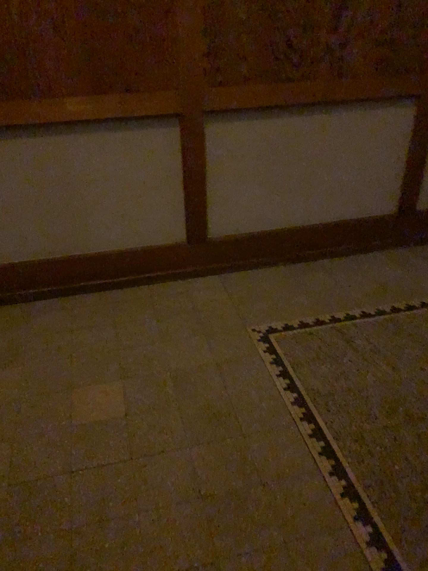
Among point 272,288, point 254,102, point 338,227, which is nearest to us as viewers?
point 254,102

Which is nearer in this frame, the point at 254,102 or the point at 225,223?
the point at 254,102

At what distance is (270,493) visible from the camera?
4.92ft

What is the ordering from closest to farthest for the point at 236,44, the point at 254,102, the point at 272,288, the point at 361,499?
the point at 361,499
the point at 236,44
the point at 254,102
the point at 272,288

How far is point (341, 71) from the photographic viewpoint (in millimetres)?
2279

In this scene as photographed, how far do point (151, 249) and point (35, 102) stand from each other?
898mm

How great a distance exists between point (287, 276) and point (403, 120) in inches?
40.5

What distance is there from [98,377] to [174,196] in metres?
0.99

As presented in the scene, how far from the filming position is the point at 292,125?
2379mm

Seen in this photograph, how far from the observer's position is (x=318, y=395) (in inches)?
73.2

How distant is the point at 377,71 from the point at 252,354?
151cm

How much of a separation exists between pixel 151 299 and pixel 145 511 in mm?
1189

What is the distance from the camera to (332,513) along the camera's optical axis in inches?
56.6

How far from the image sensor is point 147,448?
1.65 metres

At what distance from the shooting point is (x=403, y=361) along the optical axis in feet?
6.60

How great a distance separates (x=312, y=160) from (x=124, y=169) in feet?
3.21

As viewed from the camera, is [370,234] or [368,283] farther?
[370,234]

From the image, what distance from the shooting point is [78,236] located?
2416mm

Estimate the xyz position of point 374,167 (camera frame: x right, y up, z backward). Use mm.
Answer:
(893, 619, -2625)

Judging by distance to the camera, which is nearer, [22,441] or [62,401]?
[22,441]

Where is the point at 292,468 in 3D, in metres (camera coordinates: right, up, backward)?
(0.26, -0.63, -1.58)

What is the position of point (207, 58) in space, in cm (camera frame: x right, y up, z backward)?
(-3, 98, -211)

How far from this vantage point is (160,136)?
2256 mm
